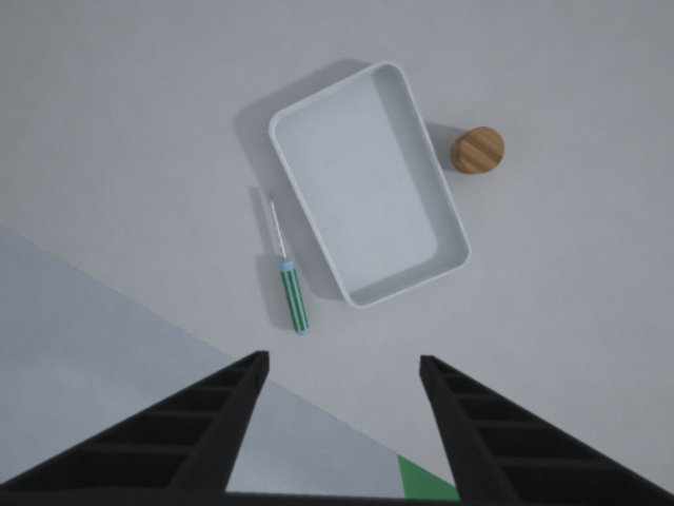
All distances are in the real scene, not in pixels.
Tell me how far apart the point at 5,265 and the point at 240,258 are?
1.30 meters

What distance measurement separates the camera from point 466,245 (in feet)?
0.87

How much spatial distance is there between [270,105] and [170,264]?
0.505 ft

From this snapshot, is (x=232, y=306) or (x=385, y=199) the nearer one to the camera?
(x=385, y=199)

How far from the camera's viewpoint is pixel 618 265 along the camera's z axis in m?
0.28

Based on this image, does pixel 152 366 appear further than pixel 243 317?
Yes

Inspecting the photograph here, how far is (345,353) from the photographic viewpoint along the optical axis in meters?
0.30

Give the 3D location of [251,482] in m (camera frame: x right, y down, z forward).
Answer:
(-0.318, 0.848, 1.243)

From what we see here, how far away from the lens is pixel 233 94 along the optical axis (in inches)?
10.11

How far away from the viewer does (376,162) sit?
26.1 cm

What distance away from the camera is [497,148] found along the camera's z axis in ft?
0.78

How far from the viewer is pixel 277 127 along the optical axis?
25.8 cm

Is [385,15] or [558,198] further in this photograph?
[558,198]

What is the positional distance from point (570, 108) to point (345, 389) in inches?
11.42

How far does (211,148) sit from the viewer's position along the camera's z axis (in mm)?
265

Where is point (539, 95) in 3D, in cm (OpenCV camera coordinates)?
(15.2, -11.8, 25.2)

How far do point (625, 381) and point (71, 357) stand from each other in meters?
1.48
